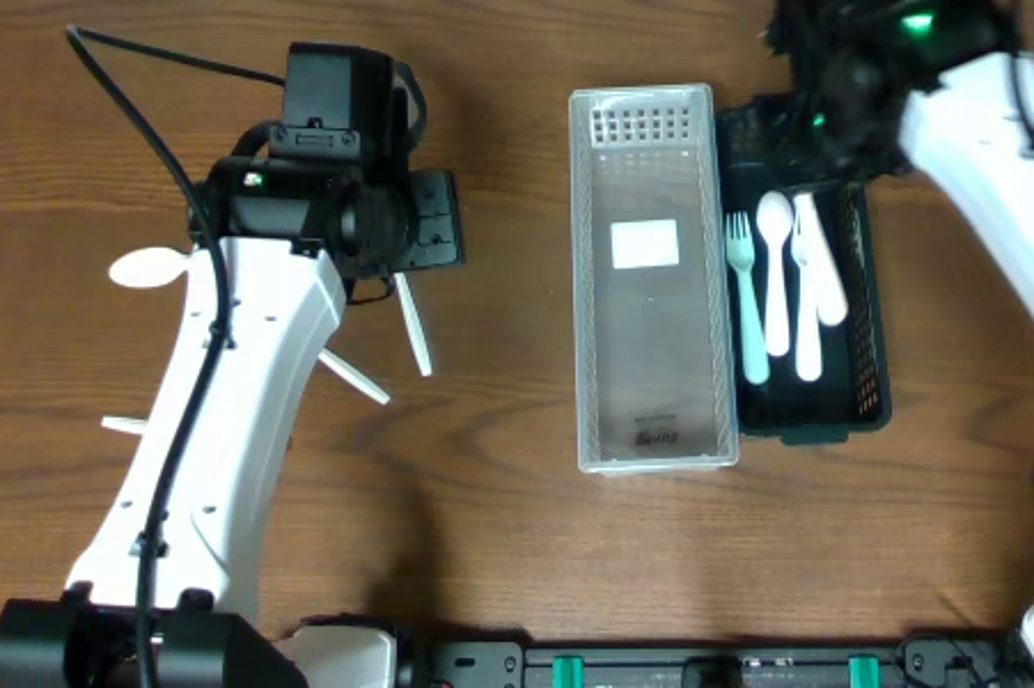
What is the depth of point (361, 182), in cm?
55.8
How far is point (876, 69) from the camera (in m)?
0.552
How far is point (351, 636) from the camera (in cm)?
68.3
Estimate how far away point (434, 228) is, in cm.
70.1
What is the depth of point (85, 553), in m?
0.414
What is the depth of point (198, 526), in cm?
42.2
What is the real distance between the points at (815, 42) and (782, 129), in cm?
8.5
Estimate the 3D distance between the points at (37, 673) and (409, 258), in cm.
35.6
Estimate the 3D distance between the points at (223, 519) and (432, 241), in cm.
30.1
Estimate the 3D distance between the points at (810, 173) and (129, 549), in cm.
47.1
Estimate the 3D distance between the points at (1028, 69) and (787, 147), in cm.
21.2
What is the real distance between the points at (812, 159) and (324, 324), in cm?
35.1
